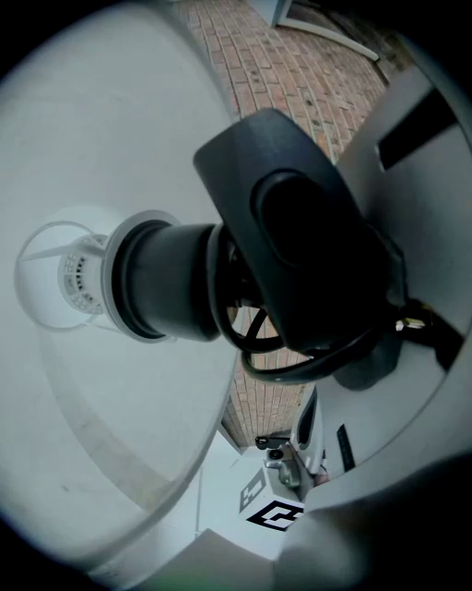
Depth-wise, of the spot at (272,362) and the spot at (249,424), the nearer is the spot at (272,362).
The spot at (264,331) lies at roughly 593 millimeters from the camera.
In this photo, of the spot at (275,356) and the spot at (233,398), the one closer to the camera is the spot at (275,356).
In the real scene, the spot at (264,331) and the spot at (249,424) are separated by 1189 millimeters, point to point.
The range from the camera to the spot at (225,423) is 1039 millimeters.
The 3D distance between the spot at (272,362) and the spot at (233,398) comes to 428 millimeters.
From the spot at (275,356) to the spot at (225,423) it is 1008 millimeters.
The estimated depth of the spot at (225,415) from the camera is 948 millimeters.
